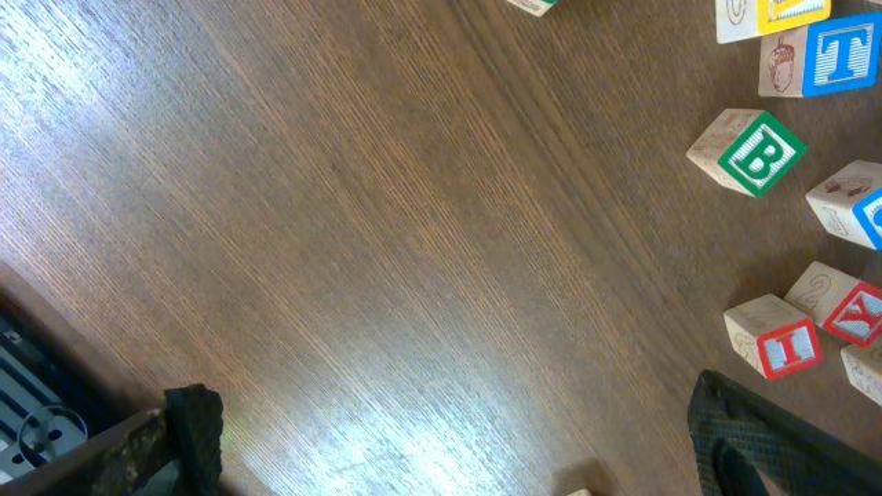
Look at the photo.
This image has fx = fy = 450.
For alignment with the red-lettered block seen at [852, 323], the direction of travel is right.
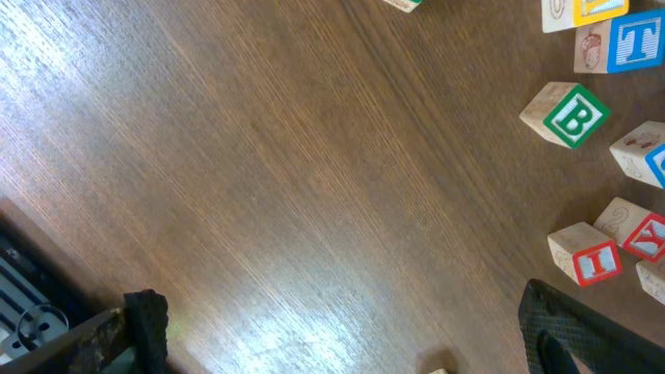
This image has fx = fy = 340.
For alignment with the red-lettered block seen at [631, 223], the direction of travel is right.
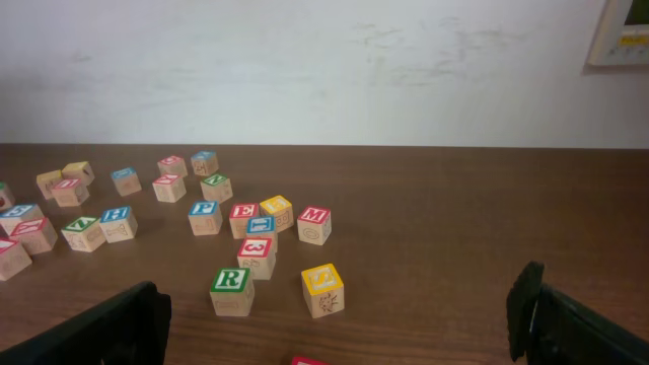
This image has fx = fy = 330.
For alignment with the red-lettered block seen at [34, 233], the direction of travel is left.
